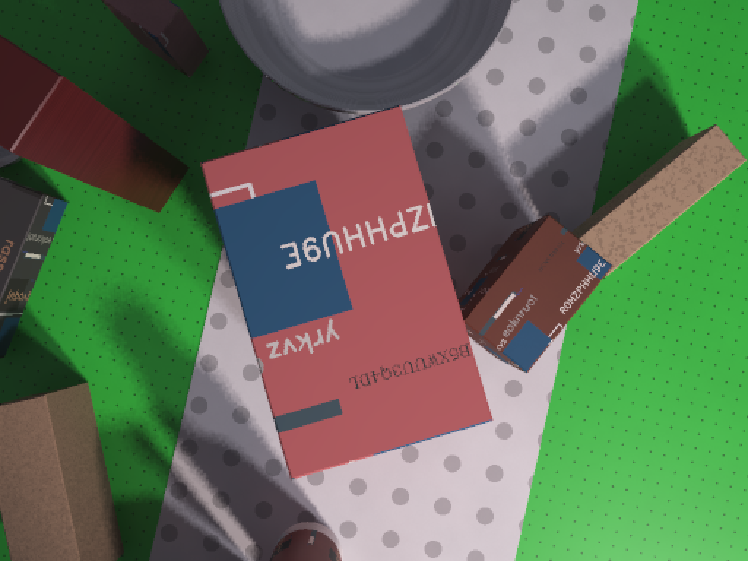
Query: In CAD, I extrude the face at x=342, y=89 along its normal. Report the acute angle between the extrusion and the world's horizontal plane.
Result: Approx. 54 degrees.
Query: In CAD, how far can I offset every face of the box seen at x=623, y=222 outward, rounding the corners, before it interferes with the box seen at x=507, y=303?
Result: Approx. 0.2 inches.
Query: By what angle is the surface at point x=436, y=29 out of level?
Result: Approx. 2 degrees.
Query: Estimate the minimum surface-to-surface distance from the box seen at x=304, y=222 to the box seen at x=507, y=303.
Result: Approx. 0.4 inches.
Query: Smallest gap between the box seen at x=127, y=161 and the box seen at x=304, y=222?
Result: Approx. 2.5 inches.
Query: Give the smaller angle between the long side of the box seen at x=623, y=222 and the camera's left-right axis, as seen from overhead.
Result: Approx. 39 degrees.
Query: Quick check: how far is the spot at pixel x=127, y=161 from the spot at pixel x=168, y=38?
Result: Approx. 3.3 inches.
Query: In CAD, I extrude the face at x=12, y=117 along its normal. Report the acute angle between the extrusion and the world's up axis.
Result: Approx. 0 degrees.
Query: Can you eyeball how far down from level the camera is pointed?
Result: Approx. 88 degrees.
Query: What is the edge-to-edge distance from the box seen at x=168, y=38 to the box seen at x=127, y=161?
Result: Approx. 1.9 inches.
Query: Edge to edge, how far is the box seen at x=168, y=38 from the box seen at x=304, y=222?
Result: Approx. 4.2 inches.
